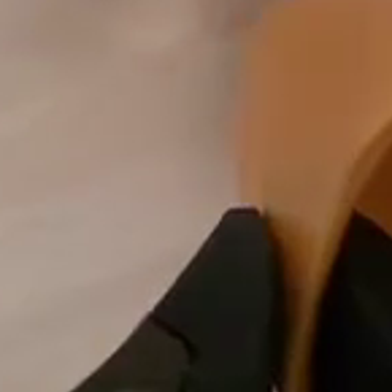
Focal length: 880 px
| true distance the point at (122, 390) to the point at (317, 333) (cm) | 2.3 |
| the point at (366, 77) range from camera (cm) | 9.8 |
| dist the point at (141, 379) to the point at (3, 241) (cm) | 14.6 |
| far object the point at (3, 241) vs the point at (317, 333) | point at (3, 241) |
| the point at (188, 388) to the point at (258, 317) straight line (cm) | 1.3 |
